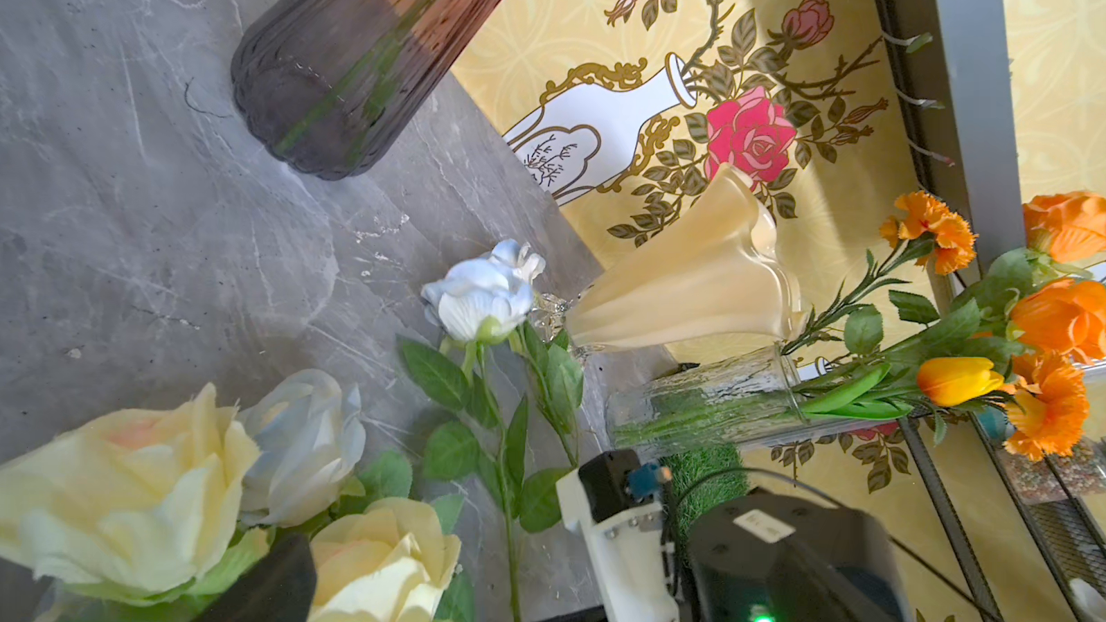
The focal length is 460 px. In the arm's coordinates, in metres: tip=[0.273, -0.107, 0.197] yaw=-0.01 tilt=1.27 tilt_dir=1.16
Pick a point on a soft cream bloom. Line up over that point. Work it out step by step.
Soft cream bloom: at (112, 510)
Spot straight below the gripper: (177, 606)
Error right in the picture ~ -0.051 m
Error up in the picture ~ 0.015 m
Picture right, in the arm's axes = (cos(yaw), sin(yaw)) = (cos(-0.01), sin(-0.01)) = (1.000, -0.010)
Picture up, in the arm's axes = (-sin(yaw), cos(yaw)) = (0.010, 1.000)
Move = error right * picture right + error up * picture up = -0.051 * (1.000, -0.010) + 0.015 * (0.010, 1.000) = (-0.051, 0.016) m
Goal = tip + move = (0.273, -0.107) + (-0.051, 0.016) = (0.222, -0.091) m
Distance to move = sqrt((-0.051)**2 + 0.016**2) = 0.053 m
Already lined up (within 0.02 m)? 0.053 >= 0.02, so no
